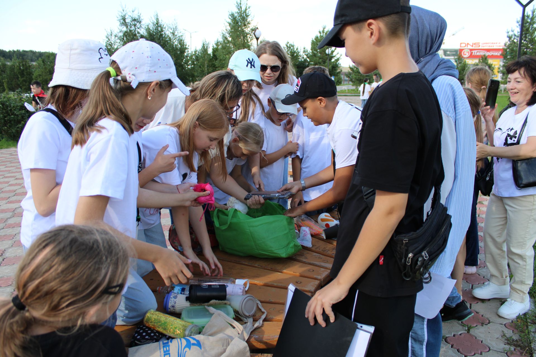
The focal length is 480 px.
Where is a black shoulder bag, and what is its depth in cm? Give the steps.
Location: (420, 240)
Edges: (418, 280), (435, 185)
Apparent span = √((435 − 418)² + (280 − 185)²) = 97 px
Physical span ≈ 25.3 cm
Depth = focal length × physical span / apparent span = 480 × 25.3 / 97 = 125.2 cm
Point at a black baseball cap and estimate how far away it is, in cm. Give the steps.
Location: (311, 87)
Edges: (281, 100), (334, 81)
Apparent span = √((334 − 281)² + (100 − 81)²) = 56 px
Physical span ≈ 24.1 cm
Depth = focal length × physical span / apparent span = 480 × 24.1 / 56 = 206.6 cm
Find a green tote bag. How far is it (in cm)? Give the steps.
Location: (256, 231)
Edges: (214, 226), (295, 237)
Apparent span = √((295 − 214)² + (237 − 226)²) = 82 px
Physical span ≈ 33.9 cm
Depth = focal length × physical span / apparent span = 480 × 33.9 / 82 = 198.4 cm
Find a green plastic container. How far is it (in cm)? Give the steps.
Location: (203, 314)
Edges: (181, 317), (234, 311)
Apparent span = √((234 − 181)² + (317 − 311)²) = 53 px
Physical span ≈ 18.0 cm
Depth = focal length × physical span / apparent span = 480 × 18.0 / 53 = 163.0 cm
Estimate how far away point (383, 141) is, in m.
1.179
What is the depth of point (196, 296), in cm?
164.5
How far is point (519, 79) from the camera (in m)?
2.253
